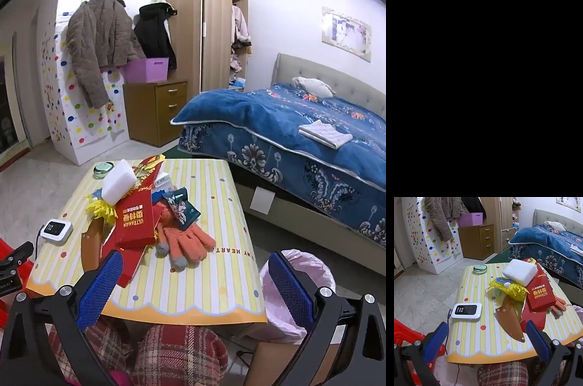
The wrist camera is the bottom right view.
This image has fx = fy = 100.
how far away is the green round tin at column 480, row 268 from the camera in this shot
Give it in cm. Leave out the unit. 45.3
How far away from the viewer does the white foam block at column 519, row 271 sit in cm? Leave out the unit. 26.4
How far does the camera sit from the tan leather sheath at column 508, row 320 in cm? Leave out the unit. 25.0
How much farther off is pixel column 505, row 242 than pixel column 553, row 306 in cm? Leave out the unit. 141.6
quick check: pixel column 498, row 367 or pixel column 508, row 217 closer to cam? pixel column 498, row 367
